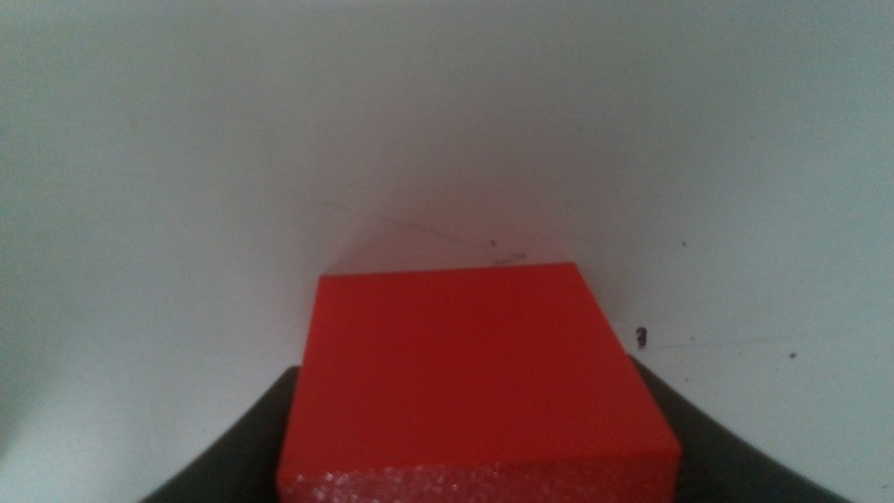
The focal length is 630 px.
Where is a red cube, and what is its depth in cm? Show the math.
Position in the image: (472, 400)
Opposite edges: (298, 383), (641, 383)
Apparent size = 641 - 298 = 343 px
True size ~ 4.9 cm
Depth = focal length * true size / apparent size = 630 * 4.9 / 343 = 9.0 cm
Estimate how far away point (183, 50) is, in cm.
9.5
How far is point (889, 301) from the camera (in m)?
0.131
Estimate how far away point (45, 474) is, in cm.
12.4
